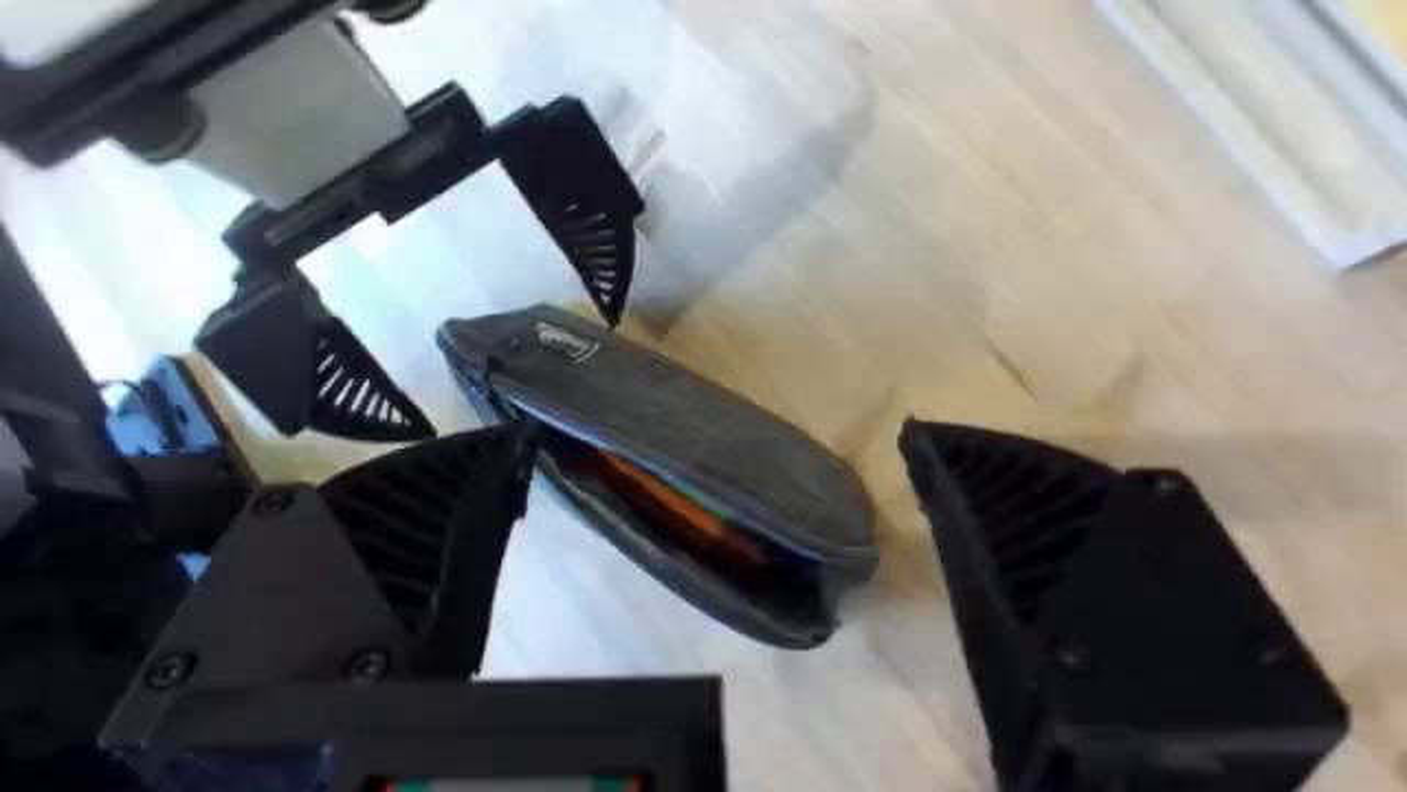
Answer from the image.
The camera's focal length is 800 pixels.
Operator: How far from the camera would you say the bag is?
Robot: 34.9 cm.
Operator: What's the overall length of the bag?
Robot: 23.5 cm.
